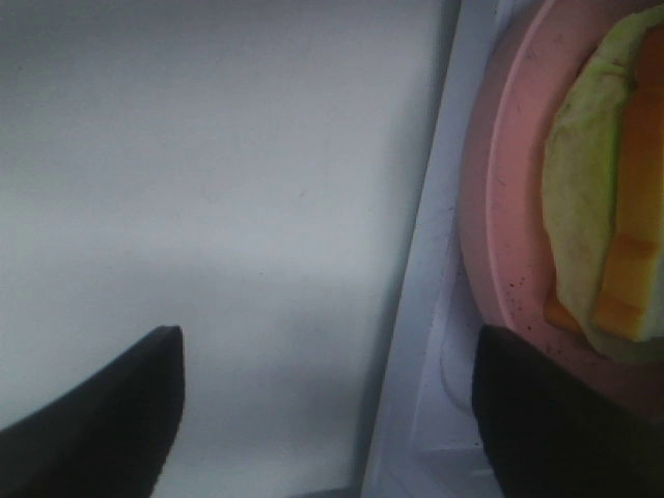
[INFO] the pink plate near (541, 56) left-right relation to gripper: right
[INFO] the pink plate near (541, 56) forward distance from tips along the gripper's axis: 14.1 centimetres
